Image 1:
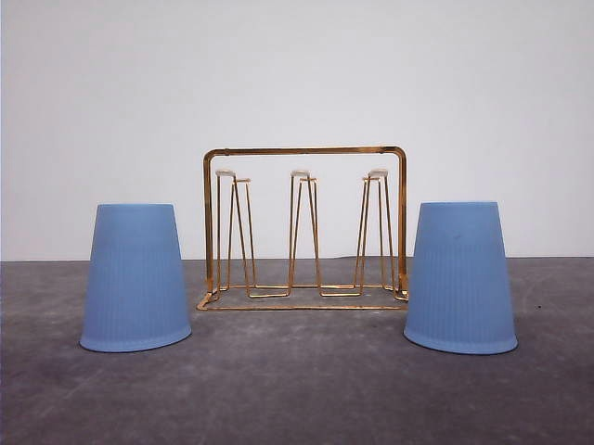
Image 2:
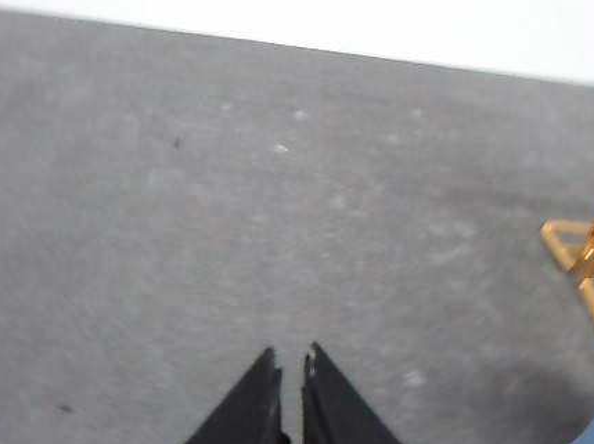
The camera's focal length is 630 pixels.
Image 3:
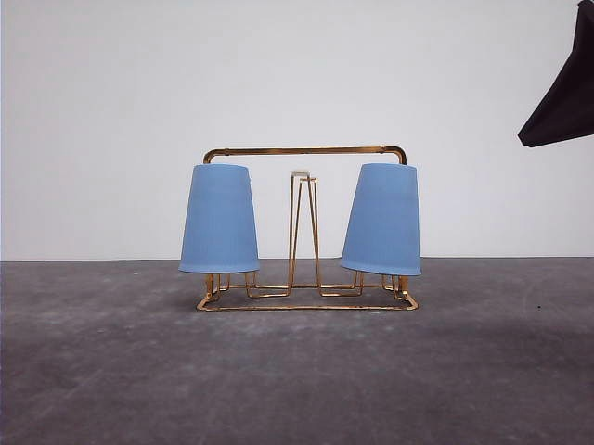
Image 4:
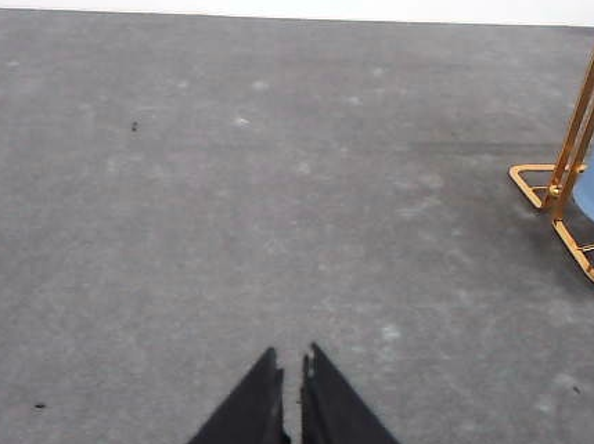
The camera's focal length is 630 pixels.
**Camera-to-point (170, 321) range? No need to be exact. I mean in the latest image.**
29 cm

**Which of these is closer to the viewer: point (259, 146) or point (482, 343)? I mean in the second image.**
point (482, 343)

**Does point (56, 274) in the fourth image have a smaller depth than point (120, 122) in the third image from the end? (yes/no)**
yes

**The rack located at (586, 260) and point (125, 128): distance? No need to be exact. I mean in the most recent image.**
32 cm

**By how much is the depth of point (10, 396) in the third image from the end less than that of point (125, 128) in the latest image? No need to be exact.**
20 cm

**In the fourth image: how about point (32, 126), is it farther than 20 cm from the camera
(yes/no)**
yes

